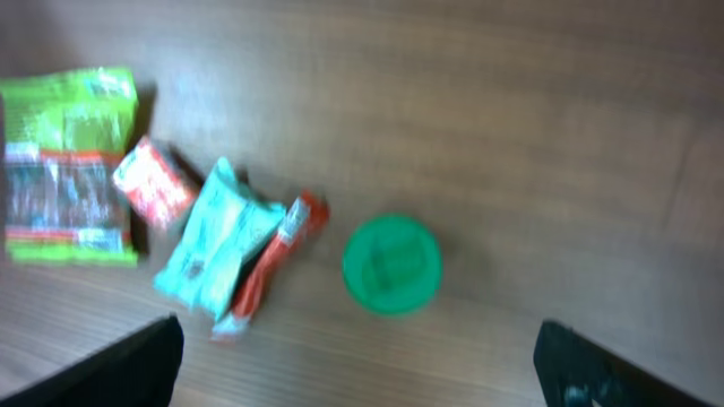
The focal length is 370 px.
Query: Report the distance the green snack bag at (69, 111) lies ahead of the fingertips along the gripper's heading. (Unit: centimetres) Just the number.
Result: 26.4
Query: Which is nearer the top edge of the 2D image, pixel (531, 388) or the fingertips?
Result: The fingertips.
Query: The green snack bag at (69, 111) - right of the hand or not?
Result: No.
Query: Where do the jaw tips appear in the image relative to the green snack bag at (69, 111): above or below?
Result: Below.
